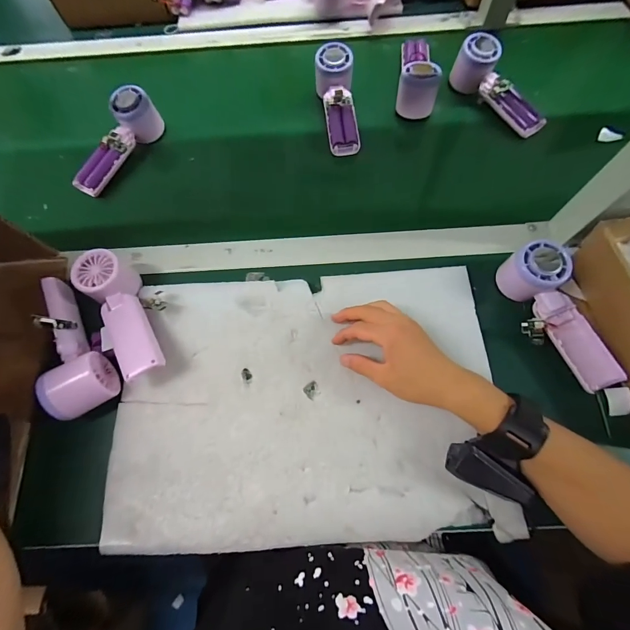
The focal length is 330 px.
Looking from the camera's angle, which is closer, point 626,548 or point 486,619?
point 486,619

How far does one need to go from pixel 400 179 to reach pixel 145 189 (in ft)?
1.380

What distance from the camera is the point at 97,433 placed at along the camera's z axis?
15.30 inches

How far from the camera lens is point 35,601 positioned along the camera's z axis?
2.020 ft

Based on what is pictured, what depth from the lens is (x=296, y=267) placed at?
0.419 metres

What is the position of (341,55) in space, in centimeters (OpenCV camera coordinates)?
(3.9, -38.2, 48.8)

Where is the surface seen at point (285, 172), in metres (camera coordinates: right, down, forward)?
(-0.055, -0.261, 0.605)

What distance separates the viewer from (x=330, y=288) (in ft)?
1.338

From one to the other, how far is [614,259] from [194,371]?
0.458 metres

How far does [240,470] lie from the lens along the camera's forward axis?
0.337 meters

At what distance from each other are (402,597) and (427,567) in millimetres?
31

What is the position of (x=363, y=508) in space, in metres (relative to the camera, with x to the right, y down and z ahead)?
(0.046, 0.184, 0.315)

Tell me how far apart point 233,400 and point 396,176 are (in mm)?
452

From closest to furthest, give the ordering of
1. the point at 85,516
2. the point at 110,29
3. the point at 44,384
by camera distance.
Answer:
the point at 44,384 → the point at 85,516 → the point at 110,29

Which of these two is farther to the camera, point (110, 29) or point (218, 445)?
point (110, 29)

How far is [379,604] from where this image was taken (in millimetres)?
229

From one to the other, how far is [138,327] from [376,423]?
0.276 meters

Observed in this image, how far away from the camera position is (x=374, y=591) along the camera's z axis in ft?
0.776

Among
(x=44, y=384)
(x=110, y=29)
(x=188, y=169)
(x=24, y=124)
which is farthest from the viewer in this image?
(x=24, y=124)

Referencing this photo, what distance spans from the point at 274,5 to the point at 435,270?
58.4 cm

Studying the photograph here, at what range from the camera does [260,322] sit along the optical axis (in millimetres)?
393

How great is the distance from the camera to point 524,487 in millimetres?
297

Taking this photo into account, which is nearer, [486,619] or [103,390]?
[486,619]
